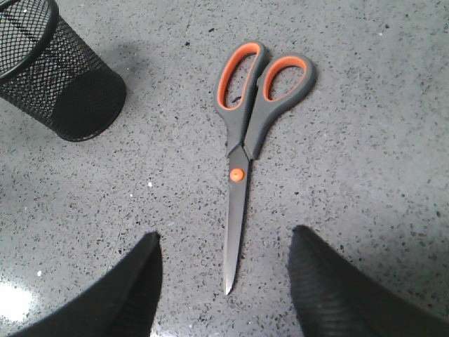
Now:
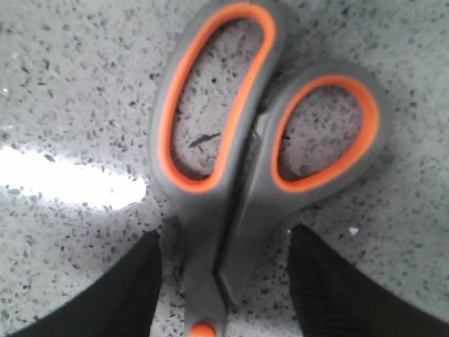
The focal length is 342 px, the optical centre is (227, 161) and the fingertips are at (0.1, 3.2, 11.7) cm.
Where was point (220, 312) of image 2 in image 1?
[246, 165]
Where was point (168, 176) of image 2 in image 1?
[221, 106]
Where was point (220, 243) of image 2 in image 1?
[244, 130]
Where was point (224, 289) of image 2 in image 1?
[247, 153]
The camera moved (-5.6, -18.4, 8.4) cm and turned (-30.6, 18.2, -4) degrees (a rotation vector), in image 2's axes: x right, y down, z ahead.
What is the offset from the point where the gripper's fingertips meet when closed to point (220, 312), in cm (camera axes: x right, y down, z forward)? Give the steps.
Match in image 1: (246, 165)
Lens distortion: small
Without the rotation = (246, 165) rotated by (30.6, -18.2, 4) degrees = (134, -44)
Parallax in y = -44 - 312 = -356 px
Pixels from centre = -44 - 161 = -205 px
Depth = (focal length * move down - pixels from centre * move ahead) / parallax = (342 * (-18.4) - (-205) * 8.4) / (-356) = (-6292.8 - (-1722)) / (-356) = -4570.8 / (-356) = 12.8 cm
Right of the camera = (x - centre x) * depth / focal length = (220 - 227) * 12.8 / 342 = -0.3 cm
Down from the camera = (y - centre y) * depth / focal length = (312 - 161) * 12.8 / 342 = 5.7 cm
Offset = (right, down, depth) - fingertips = (-0.3, 5.7, 12.8) - (0.1, 3.2, 11.7) = (-0.4, 2.5, 1.1) cm
Between the fingers? no
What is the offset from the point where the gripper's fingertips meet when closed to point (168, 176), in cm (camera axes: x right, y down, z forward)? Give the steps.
Match in image 1: (221, 106)
Lens distortion: small
Without the rotation = (221, 106) rotated by (30.6, -18.2, 4) degrees = (99, -143)
Parallax in y = -143 - 176 = -319 px
Pixels from centre = -143 - 161 = -304 px
Depth = (focal length * move down - pixels from centre * move ahead) / parallax = (342 * (-18.4) - (-304) * 8.4) / (-319) = (-6292.8 - (-2553.6)) / (-319) = -3739.2 / (-319) = 11.7 cm
Right of the camera = (x - centre x) * depth / focal length = (168 - 227) * 11.7 / 342 = -2.0 cm
Down from the camera = (y - centre y) * depth / focal length = (176 - 161) * 11.7 / 342 = 0.5 cm
Offset = (right, down, depth) - fingertips = (-2.0, 0.5, 11.7) - (0.1, 3.2, 11.7) = (-2.1, -2.7, 0.0) cm
Between the fingers? no
